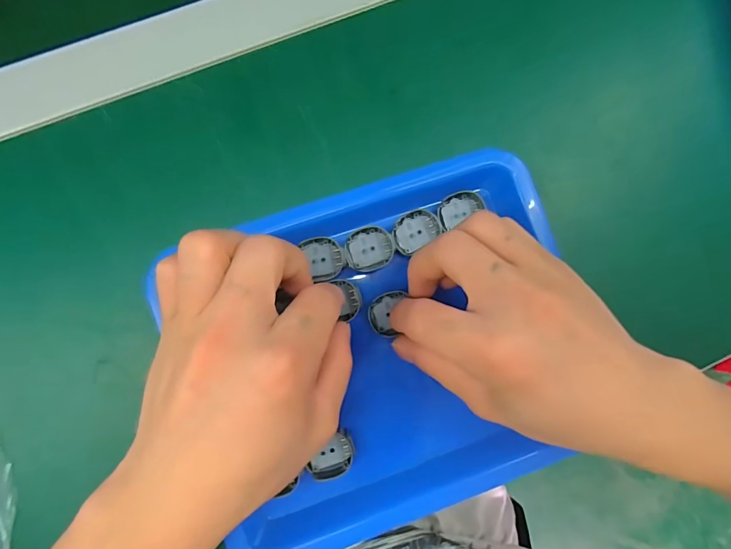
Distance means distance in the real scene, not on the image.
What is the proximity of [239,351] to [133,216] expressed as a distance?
147 mm

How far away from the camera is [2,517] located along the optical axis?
0.709 ft

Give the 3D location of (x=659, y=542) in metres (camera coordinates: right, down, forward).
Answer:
(0.679, 0.617, 0.928)

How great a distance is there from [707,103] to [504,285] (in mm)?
263

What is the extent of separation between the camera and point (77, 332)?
231 millimetres

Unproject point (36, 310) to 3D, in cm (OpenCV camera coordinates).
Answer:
(-18.7, 2.0, 22.8)

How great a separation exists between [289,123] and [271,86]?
0.084 ft

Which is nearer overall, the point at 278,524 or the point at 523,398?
the point at 523,398

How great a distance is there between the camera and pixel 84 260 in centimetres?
23.5

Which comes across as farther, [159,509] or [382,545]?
[382,545]

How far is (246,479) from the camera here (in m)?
0.152

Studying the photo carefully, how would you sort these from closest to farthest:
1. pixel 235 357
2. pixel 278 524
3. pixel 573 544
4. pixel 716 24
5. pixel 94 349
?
pixel 235 357 → pixel 278 524 → pixel 94 349 → pixel 716 24 → pixel 573 544

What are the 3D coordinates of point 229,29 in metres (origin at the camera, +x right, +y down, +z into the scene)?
(-0.084, -0.152, 0.249)

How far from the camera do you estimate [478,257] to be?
0.581 feet

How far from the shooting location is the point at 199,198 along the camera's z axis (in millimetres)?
246

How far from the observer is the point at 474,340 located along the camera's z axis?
0.165m

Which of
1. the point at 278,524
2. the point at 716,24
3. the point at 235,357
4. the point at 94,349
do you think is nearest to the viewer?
the point at 235,357

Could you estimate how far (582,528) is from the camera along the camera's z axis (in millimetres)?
932

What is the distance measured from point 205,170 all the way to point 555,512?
1.078m

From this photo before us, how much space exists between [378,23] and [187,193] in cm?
16.0

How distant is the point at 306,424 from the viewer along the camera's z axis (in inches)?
6.42

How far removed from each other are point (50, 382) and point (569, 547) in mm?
1096

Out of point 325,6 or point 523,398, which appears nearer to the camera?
point 523,398
